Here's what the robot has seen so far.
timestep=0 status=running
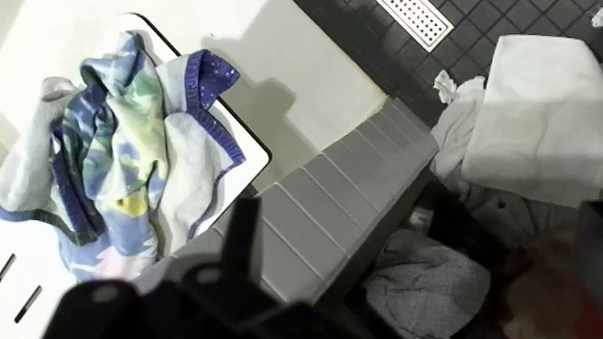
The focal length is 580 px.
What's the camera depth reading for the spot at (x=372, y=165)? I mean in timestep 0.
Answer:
93.3 centimetres
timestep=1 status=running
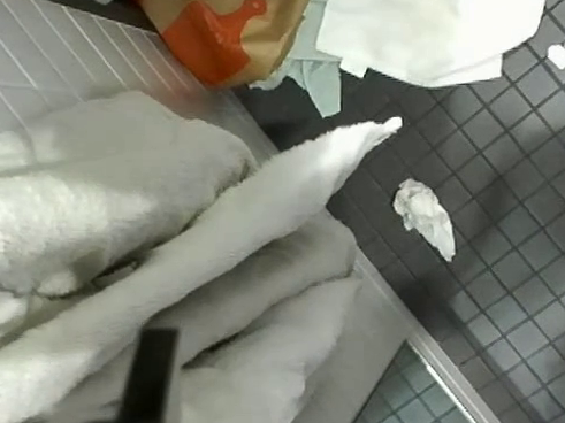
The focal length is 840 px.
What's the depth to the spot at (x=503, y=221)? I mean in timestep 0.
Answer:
106.8 centimetres
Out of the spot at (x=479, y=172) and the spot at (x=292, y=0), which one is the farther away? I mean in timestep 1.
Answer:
the spot at (x=479, y=172)
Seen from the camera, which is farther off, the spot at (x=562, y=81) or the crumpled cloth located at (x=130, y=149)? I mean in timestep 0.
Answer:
the spot at (x=562, y=81)
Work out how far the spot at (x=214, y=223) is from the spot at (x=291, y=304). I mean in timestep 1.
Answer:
15.2 centimetres
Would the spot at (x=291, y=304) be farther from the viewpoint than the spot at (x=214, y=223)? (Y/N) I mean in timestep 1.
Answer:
Y
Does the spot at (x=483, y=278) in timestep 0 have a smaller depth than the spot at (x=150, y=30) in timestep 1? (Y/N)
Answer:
Y
